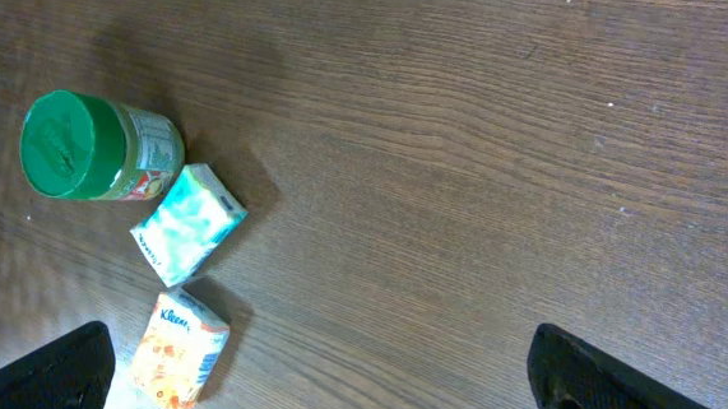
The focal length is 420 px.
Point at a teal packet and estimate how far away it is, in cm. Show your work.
Pixel: (199, 214)
Endpoints: (150, 261), (222, 183)
Size in the image = sqrt((222 - 150)**2 + (261 - 183)**2) = 106 px
Physical size ~ 7.4 cm
Distance from the camera = focal length * physical size / size in the image = 420 * 7.4 / 106 = 29.3 cm
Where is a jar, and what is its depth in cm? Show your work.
Pixel: (100, 147)
Endpoints: (91, 199), (113, 102)
Size in the image = sqrt((113 - 91)**2 + (199 - 102)**2) = 99 px
Physical size ~ 6.2 cm
Distance from the camera = focal length * physical size / size in the image = 420 * 6.2 / 99 = 26.3 cm
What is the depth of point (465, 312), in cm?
23.9
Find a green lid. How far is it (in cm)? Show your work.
Pixel: (72, 143)
Endpoints: (73, 93), (73, 198)
Size in the image = 198 - 93 = 105 px
Physical size ~ 6.2 cm
Distance from the camera = focal length * physical size / size in the image = 420 * 6.2 / 105 = 24.8 cm
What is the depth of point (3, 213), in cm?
39.5
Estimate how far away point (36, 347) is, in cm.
37.7
